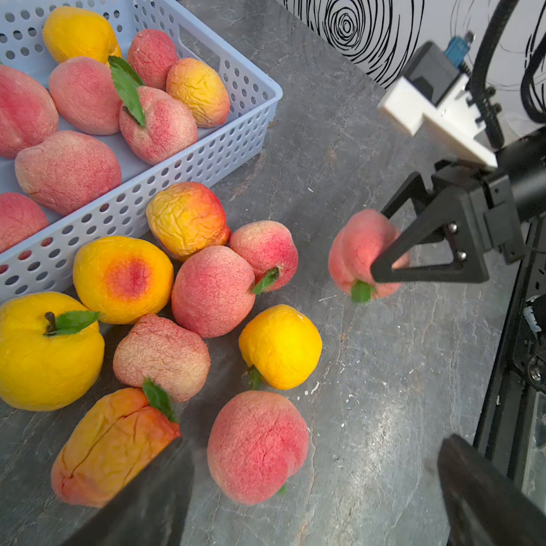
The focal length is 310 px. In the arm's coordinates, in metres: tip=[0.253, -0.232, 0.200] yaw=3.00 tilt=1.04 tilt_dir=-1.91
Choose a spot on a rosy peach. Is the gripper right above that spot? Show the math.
Rosy peach: at (257, 447)
Where the gripper would land: (252, 461)
Gap right in the picture ≈ 0.002 m
Gap up in the picture ≈ 0.007 m
Picture right, in the arm's axes = (cos(yaw), sin(yaw)) = (cos(3.00), sin(3.00)) = (-0.990, 0.141)
Picture up, in the arm's axes = (-sin(yaw), cos(yaw)) = (-0.141, -0.990)
Move = gap right × picture right + gap up × picture up = 0.002 × (-0.990, 0.141) + 0.007 × (-0.141, -0.990) = (-0.003, -0.007) m
New position = tip + move = (0.253, -0.232) + (-0.003, -0.007) = (0.250, -0.239) m
Distance to move = √((-0.003)² + (-0.007)²) = 0.008 m
Lined up (within 0.02 m)? 0.008 < 0.02, so yes
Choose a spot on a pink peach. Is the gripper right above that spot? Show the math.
Pink peach: at (355, 245)
Where the gripper would land: (252, 461)
Gap right in the picture ≈ 0.057 m
Gap up in the picture ≈ 0.136 m
Picture right, in the arm's axes = (cos(yaw), sin(yaw)) = (cos(3.00), sin(3.00)) = (-0.990, 0.141)
Picture up, in the arm's axes = (-sin(yaw), cos(yaw)) = (-0.141, -0.990)
Move = gap right × picture right + gap up × picture up = 0.057 × (-0.990, 0.141) + 0.136 × (-0.141, -0.990) = (-0.076, -0.127) m
New position = tip + move = (0.253, -0.232) + (-0.076, -0.127) = (0.177, -0.359) m
Distance to move = √((-0.076)² + (-0.127)²) = 0.148 m
Lined up (within 0.02 m)? 0.148 ≥ 0.02, so no
